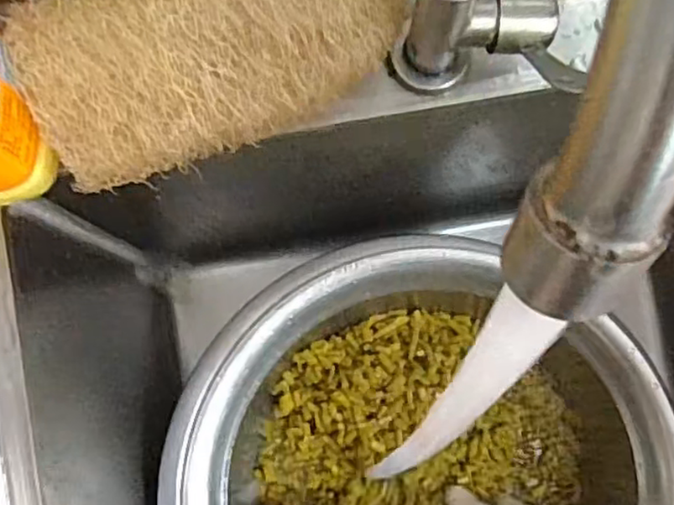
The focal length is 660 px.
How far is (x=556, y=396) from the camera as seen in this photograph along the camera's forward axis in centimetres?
53.7

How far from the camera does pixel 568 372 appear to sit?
536mm

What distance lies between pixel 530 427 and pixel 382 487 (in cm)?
13.8

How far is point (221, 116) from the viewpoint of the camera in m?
0.299

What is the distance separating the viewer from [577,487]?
1.724 feet

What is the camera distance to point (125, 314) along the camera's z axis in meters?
0.492

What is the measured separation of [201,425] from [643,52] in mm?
431

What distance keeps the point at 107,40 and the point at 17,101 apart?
43 millimetres

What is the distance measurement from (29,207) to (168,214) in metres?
0.216

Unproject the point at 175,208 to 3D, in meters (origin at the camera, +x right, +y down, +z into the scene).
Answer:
(-0.137, -0.035, 0.575)

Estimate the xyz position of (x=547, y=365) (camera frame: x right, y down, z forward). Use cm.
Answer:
(17.8, 9.7, 54.0)

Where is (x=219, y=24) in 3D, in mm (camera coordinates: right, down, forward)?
(-47, -90, 278)

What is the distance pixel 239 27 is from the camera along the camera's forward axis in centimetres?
28.1

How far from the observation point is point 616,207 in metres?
0.095

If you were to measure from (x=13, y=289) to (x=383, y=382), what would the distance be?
10.99 inches

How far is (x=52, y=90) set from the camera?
271 mm

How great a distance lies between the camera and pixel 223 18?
0.277 m
